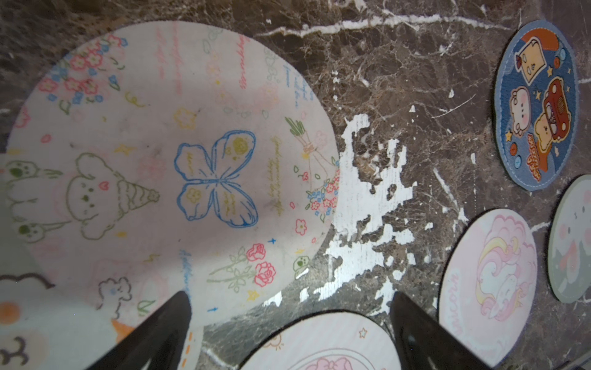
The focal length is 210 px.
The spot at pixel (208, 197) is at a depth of thirteen centimetres.
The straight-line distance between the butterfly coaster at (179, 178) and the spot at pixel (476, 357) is fourteen centimetres.
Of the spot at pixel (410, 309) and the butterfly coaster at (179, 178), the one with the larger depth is the butterfly coaster at (179, 178).
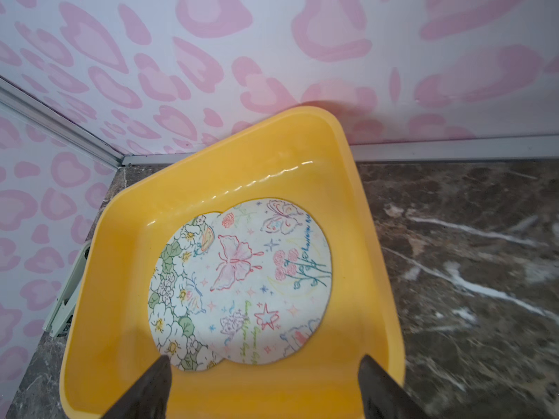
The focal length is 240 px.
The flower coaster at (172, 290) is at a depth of thirty centimetres.
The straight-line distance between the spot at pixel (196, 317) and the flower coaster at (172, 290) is six centimetres.
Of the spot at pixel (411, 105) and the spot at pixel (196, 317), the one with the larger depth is the spot at pixel (196, 317).
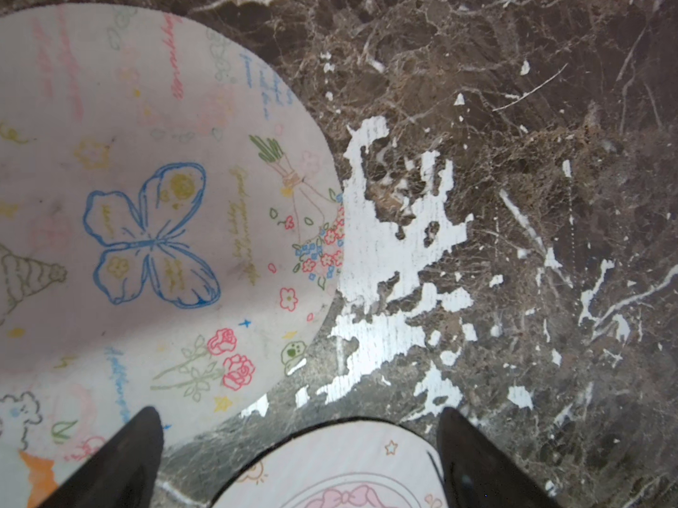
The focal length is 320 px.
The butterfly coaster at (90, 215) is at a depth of eleven centimetres.
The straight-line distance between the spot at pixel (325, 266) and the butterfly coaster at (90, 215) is ten centimetres.
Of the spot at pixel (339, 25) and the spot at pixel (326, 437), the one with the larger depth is the spot at pixel (326, 437).
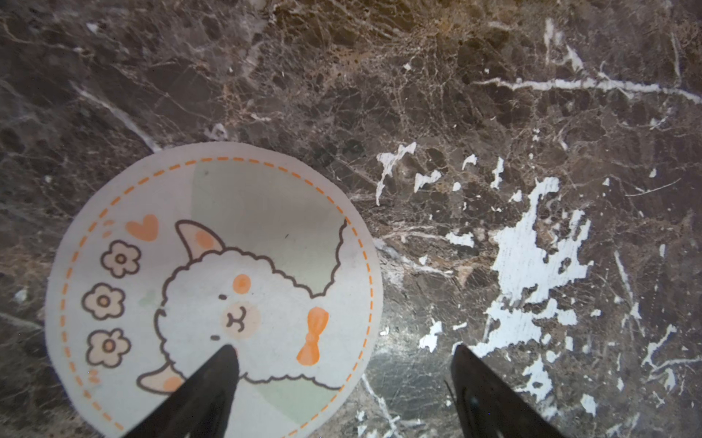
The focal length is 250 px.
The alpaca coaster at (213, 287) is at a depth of fourteen centimetres.
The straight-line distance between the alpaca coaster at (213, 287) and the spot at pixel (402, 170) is thirteen centimetres.
